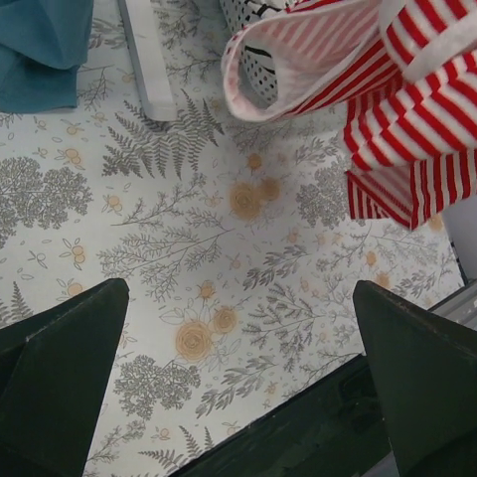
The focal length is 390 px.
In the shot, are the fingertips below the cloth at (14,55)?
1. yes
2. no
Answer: 1
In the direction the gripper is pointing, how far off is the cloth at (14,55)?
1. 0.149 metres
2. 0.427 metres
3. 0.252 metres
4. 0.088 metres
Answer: 3
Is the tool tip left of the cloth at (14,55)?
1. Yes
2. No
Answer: 2
